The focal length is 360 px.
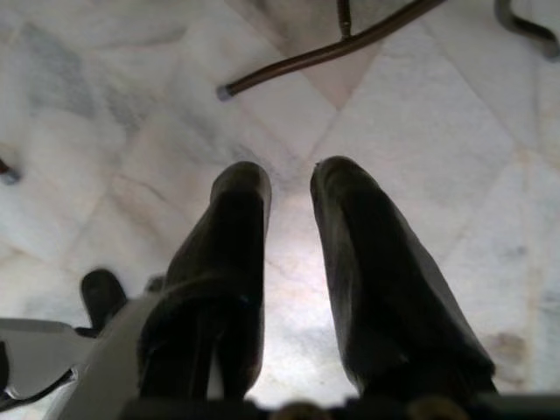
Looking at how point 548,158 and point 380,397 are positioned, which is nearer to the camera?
point 380,397

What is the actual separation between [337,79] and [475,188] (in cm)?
33.8

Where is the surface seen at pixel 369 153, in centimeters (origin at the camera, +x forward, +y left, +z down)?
(67.6, -17.7, -10.4)

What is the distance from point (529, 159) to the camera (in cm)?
68.7

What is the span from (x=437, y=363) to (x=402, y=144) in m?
0.654

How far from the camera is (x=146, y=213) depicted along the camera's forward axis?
2.147 feet

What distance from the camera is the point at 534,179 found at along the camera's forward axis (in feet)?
2.258

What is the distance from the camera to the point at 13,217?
0.642 metres

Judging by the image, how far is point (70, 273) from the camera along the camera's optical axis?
64.9 centimetres

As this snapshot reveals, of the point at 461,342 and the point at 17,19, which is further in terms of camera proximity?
the point at 17,19

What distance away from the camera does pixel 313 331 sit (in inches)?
26.96

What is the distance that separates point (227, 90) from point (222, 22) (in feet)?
0.434

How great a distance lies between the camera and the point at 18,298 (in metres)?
0.647

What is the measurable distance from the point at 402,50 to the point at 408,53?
0.013m

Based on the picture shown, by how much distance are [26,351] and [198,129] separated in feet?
1.388

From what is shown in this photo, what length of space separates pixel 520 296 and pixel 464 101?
1.298 ft

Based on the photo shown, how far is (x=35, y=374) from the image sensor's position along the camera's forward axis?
14.80 inches

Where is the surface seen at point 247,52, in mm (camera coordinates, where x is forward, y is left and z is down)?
(662, 53, -290)

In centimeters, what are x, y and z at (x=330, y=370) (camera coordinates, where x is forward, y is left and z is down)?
(68.7, -10.5, 31.0)

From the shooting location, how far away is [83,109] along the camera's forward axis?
648 mm

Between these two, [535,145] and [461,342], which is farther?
[535,145]
